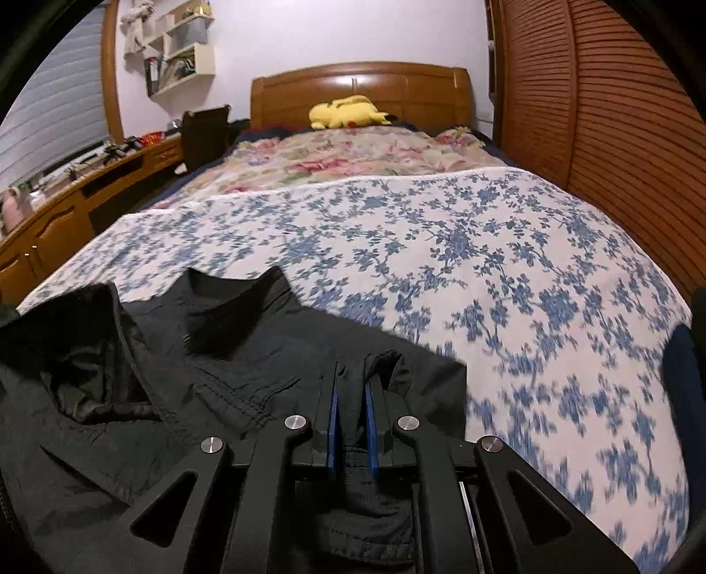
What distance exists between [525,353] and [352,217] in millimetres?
370

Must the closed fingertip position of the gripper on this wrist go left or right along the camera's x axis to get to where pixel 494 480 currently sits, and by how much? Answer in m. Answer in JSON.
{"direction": "right", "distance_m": 0.034}

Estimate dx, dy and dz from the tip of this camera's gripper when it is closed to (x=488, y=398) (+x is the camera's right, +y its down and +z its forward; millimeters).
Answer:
(108, 36, 66)

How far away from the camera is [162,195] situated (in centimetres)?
87.6

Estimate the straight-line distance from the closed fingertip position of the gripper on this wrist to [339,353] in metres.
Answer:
0.096

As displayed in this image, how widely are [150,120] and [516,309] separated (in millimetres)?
2455

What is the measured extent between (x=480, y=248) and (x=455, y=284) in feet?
0.310

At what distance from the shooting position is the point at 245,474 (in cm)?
6.3

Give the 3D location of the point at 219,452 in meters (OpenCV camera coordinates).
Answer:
(-0.035, 0.039, 0.062)

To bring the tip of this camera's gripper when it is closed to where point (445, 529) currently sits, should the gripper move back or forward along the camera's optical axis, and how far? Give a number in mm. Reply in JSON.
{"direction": "back", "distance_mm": 87}

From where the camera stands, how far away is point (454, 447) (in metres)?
0.071

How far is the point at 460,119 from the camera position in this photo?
1300 mm

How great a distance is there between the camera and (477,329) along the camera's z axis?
0.254m

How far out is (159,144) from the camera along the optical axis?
1.234m

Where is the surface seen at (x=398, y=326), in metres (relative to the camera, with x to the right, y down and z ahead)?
(0.047, 0.020, 0.271)

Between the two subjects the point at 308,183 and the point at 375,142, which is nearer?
the point at 308,183

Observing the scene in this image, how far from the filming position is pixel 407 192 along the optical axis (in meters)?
0.559

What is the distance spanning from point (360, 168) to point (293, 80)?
3.922 feet

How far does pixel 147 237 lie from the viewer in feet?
1.755

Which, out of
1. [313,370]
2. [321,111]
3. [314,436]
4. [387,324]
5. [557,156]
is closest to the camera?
[314,436]

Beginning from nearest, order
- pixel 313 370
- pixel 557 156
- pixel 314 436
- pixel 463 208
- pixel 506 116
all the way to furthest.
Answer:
pixel 314 436 → pixel 313 370 → pixel 463 208 → pixel 557 156 → pixel 506 116

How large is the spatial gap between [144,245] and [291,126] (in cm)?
138.5

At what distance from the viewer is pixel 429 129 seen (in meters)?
1.354

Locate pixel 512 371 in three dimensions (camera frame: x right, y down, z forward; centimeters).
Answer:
(13.9, 5.6, 21.1)

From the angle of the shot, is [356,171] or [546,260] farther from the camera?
[356,171]

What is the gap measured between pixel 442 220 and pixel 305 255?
232mm
